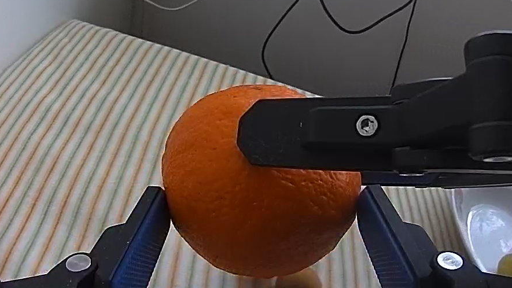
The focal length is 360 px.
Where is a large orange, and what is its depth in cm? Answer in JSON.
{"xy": [257, 221], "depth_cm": 9.5}
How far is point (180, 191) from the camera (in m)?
0.103
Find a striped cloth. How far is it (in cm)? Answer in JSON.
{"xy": [63, 141], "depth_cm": 21.1}
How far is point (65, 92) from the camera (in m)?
0.244
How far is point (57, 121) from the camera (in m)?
0.221
